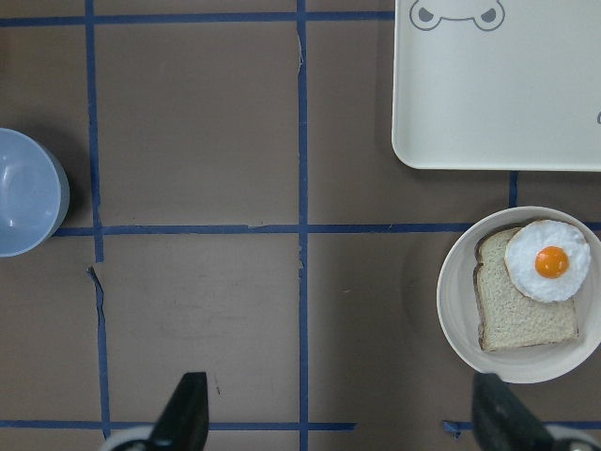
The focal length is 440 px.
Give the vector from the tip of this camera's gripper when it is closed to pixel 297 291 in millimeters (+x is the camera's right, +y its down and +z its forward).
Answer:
(-19, 18, 348)

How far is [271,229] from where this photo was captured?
1.651 ft

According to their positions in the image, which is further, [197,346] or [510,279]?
[197,346]

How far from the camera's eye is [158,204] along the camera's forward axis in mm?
503

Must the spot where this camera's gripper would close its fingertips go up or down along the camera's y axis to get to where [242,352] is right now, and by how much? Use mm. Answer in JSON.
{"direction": "down", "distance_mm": 91}

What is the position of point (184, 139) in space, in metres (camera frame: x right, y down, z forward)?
(-0.135, -0.100, 0.497)

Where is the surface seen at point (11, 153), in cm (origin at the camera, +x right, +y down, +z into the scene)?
(-32.5, -8.2, 48.5)

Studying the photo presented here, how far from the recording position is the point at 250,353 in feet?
1.687

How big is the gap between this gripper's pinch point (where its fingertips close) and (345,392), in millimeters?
384

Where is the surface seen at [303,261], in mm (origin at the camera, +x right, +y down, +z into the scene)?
(1, 40, 505)

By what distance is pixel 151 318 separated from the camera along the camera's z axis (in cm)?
51.3

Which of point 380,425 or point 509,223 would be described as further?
point 380,425

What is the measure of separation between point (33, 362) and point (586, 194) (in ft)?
2.218

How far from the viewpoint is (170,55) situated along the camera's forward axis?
49.0 cm

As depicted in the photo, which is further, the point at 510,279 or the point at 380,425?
the point at 380,425

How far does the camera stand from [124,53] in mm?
491

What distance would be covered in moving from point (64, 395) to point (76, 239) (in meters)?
0.190

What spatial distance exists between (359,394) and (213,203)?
0.282 m

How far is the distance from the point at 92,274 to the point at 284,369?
9.88 inches

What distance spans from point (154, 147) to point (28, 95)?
15.5 cm

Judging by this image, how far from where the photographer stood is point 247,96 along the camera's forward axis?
19.39 inches

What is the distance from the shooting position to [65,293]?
51.2 cm

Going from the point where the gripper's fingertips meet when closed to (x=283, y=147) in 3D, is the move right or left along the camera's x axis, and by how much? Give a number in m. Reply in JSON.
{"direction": "left", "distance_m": 0.035}

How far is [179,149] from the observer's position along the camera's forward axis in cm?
49.8

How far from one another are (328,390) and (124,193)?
332 mm
